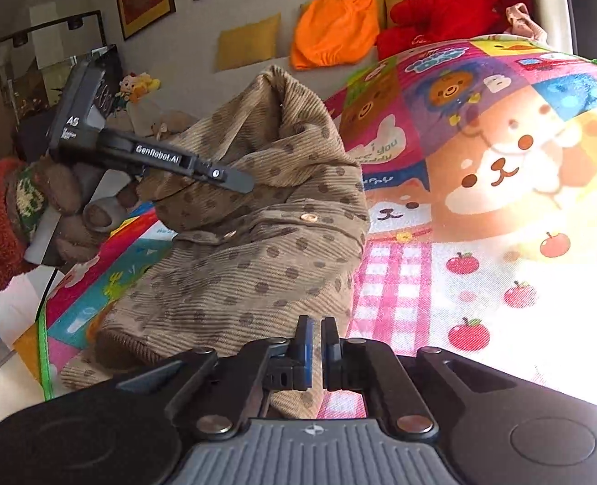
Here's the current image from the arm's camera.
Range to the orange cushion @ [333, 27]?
around 110.3 centimetres
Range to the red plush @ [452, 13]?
around 72.9 centimetres
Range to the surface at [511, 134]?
around 33.2 centimetres
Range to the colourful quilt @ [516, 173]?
around 30.9 centimetres
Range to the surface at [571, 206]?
around 23.9 centimetres
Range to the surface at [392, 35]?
around 97.2 centimetres
